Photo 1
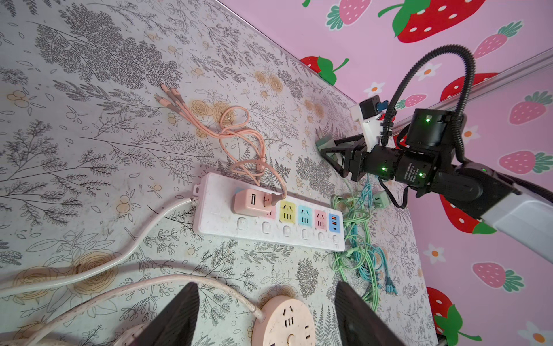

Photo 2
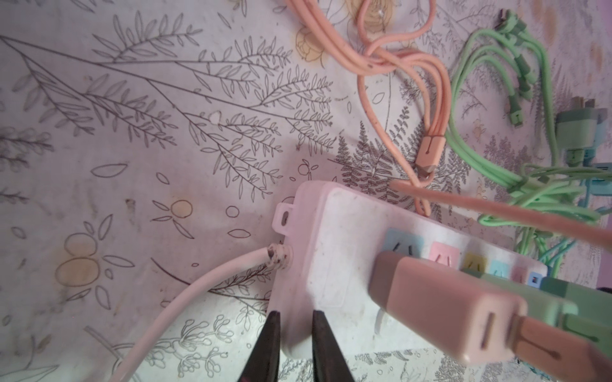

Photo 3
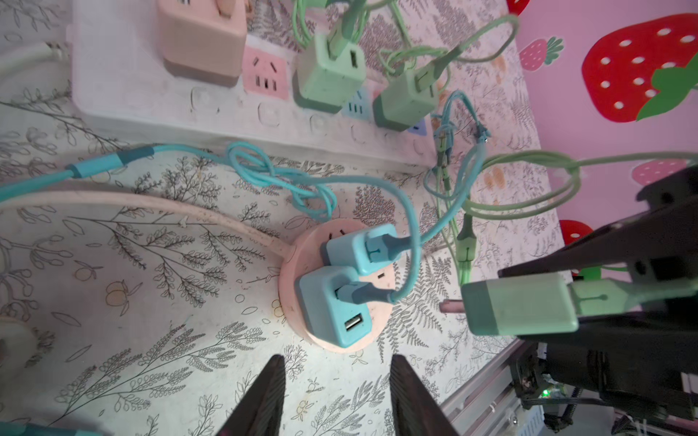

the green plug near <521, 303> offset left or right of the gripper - Right 0.092 meters
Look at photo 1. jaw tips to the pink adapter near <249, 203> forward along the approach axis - 0.142 meters
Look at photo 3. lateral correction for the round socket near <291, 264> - Left 0.033 meters
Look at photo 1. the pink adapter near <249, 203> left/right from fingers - Left 0.021 meters
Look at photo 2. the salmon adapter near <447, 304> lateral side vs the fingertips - Right
